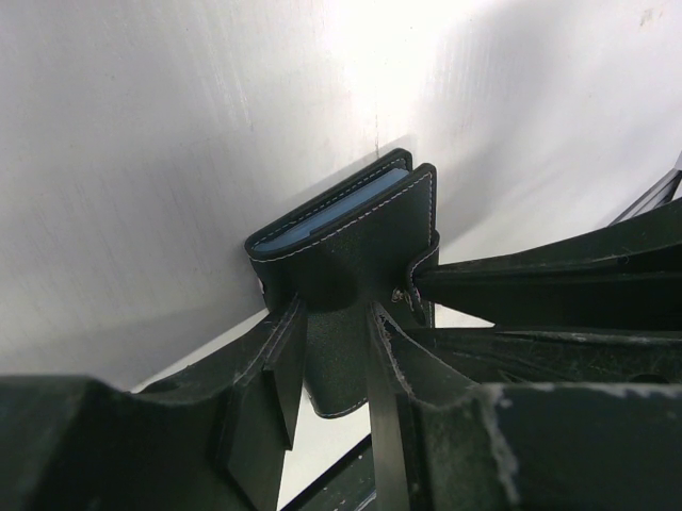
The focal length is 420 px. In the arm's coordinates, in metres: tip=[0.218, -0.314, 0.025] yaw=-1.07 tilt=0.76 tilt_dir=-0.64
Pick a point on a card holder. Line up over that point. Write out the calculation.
Card holder: pixel (354, 247)
Spot straight below the gripper: (325, 298)
Error right in the image ~ 0.012 m
Error up in the image ~ 0.017 m
Image right, in the arm's axes = (cos(yaw), sin(yaw)) = (cos(-1.07), sin(-1.07)) = (0.480, -0.877)
Image up, in the arm's axes = (-sin(yaw), cos(yaw)) = (0.877, 0.480)
Move = error right * image right + error up * image up = 0.012 * (0.480, -0.877) + 0.017 * (0.877, 0.480) = (0.021, -0.002) m
Goal = tip + move = (0.218, -0.314) + (0.021, -0.002) = (0.239, -0.316) m
Length of the move = sqrt(0.021**2 + (-0.002)**2) = 0.021 m
Lined up before moving (within 0.02 m)? 0.021 >= 0.02, so no
